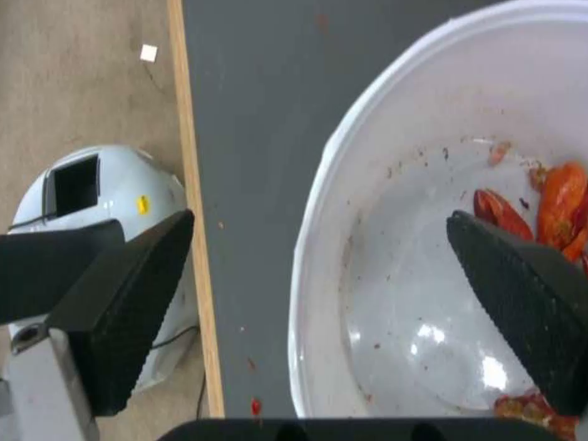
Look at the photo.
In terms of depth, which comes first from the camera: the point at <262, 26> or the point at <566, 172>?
point at <566, 172>
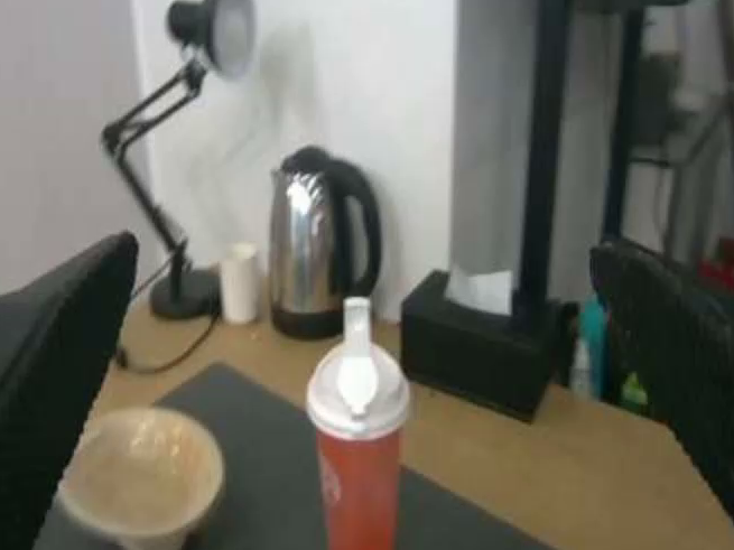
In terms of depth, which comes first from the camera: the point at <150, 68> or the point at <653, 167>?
point at <150, 68>
